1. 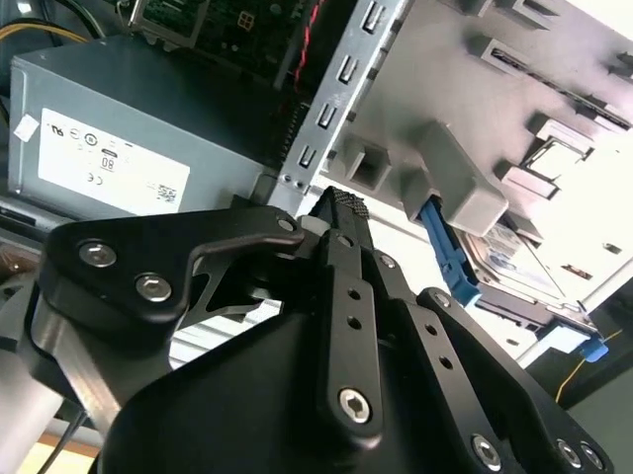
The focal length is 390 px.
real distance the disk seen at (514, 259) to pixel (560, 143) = 0.118 m
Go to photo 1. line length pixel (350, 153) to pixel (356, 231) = 0.218 m
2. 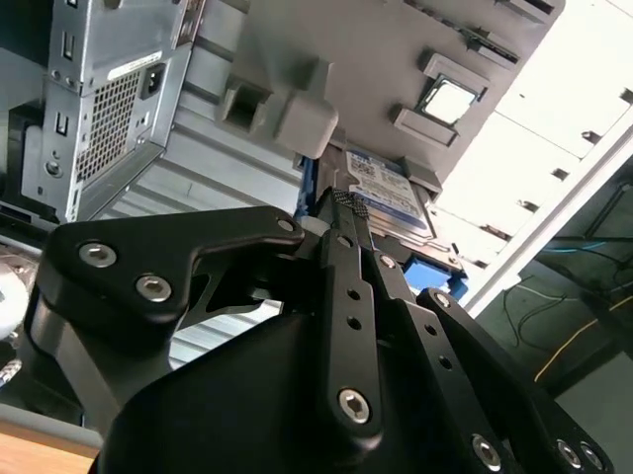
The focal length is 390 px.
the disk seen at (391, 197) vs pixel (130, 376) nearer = pixel (130, 376)
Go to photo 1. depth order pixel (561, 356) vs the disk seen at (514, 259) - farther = pixel (561, 356)
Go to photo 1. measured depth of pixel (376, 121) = 0.346 m
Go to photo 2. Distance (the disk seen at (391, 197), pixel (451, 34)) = 0.141 m
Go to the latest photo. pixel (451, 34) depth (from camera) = 0.304 m
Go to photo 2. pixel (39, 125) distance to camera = 0.191 m
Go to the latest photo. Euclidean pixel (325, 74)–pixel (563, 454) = 0.266 m
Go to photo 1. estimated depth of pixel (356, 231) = 0.138 m
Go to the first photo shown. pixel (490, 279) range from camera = 0.253 m
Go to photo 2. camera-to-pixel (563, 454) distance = 0.075 m
